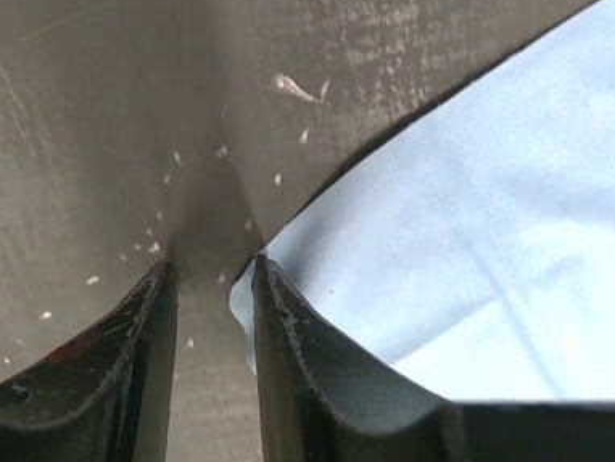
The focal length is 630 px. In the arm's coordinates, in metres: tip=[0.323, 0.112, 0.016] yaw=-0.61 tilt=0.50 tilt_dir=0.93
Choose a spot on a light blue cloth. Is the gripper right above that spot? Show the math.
Light blue cloth: pixel (541, 245)
Spot straight below the gripper: (215, 267)
Error right in the image ≈ 0.080 m
Error up in the image ≈ 0.005 m
Image right, in the arm's axes = (cos(yaw), sin(yaw)) = (cos(-0.61), sin(-0.61)) = (0.820, -0.573)
Image up, in the arm's axes = (-sin(yaw), cos(yaw)) = (0.573, 0.820)
Move = error right × image right + error up × image up = 0.080 × (0.820, -0.573) + 0.005 × (0.573, 0.820) = (0.068, -0.042) m
Target = tip + move = (0.323, 0.112) + (0.068, -0.042) = (0.391, 0.070) m
Length of the move = √(0.068² + (-0.042)²) = 0.080 m
Lined up (within 0.02 m)? 0.080 ≥ 0.02, so no
